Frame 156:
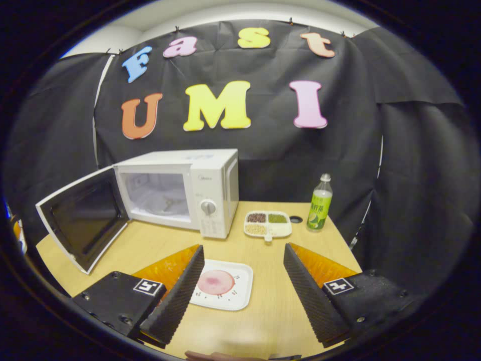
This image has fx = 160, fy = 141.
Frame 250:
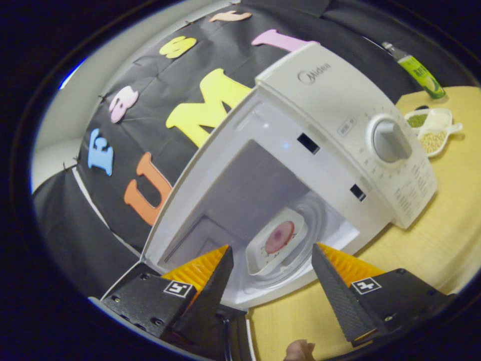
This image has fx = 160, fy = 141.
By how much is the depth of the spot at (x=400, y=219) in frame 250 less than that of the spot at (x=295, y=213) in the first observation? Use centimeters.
49.9
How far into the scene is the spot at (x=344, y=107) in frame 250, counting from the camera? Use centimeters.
8.9
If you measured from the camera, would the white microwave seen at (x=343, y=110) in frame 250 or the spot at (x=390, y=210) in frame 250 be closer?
white microwave seen at (x=343, y=110) in frame 250
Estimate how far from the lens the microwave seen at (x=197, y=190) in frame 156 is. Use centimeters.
39.3
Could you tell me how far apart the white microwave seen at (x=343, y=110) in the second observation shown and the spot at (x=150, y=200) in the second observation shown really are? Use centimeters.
69.9
